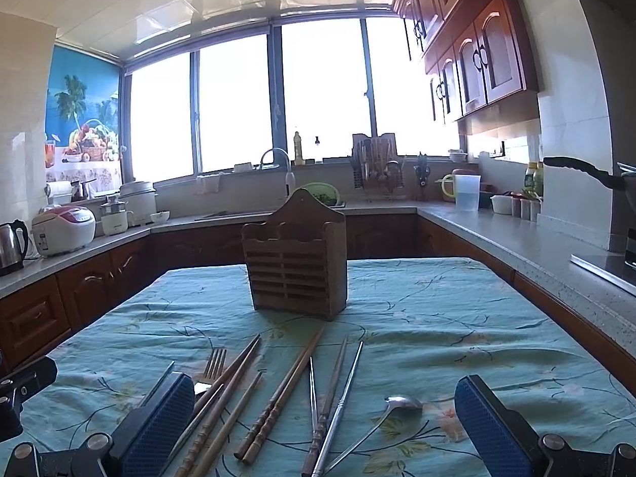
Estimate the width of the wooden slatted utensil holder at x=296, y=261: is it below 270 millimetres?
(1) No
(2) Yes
(2) Yes
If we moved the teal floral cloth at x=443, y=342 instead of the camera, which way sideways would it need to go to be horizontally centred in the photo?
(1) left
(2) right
(1) left
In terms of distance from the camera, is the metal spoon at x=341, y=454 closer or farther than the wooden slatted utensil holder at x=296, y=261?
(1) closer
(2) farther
(1) closer
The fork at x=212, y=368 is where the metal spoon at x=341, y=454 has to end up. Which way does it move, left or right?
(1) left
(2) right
(1) left
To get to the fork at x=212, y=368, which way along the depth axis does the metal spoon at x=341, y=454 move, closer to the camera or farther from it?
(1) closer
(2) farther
(2) farther
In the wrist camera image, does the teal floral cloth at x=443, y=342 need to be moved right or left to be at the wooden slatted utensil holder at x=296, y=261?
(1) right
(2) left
(2) left
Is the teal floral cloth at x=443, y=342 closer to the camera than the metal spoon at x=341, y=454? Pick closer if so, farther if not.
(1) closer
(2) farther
(2) farther
